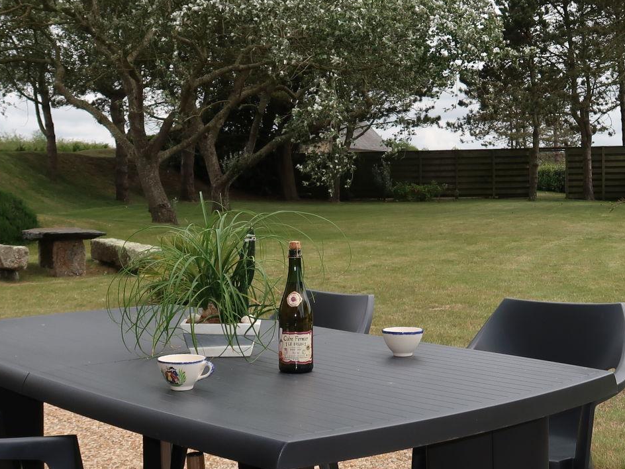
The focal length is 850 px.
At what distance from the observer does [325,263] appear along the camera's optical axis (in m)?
10.1

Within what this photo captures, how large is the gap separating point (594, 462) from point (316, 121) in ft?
34.9

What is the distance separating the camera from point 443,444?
5.96ft

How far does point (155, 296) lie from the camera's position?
7.51 ft

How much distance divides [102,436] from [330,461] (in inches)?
109

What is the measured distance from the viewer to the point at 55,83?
13.1 m

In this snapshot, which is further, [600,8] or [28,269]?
[600,8]

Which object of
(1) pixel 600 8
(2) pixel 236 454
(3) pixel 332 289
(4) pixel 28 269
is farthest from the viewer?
(1) pixel 600 8

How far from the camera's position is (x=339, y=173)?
14405 millimetres

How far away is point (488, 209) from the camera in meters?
19.2

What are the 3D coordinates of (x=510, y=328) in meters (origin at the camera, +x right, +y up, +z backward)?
(0.66, -0.31, -2.82)

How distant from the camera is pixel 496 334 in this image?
2.83 m

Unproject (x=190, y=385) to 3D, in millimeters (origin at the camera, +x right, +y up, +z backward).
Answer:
(-252, -312, -1790)

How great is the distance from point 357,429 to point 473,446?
0.49m

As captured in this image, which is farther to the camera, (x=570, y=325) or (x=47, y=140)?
(x=47, y=140)

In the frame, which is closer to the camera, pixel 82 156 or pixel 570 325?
pixel 570 325

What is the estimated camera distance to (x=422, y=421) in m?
1.46

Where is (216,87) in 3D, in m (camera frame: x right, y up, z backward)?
(-1.88, 2.91, -16.81)

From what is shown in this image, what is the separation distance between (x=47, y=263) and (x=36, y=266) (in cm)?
49

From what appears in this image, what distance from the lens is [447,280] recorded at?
8.71 meters

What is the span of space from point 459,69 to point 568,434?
12098mm

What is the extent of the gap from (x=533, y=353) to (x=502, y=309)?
0.19 m

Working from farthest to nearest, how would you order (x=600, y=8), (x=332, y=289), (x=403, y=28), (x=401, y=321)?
(x=600, y=8), (x=403, y=28), (x=332, y=289), (x=401, y=321)
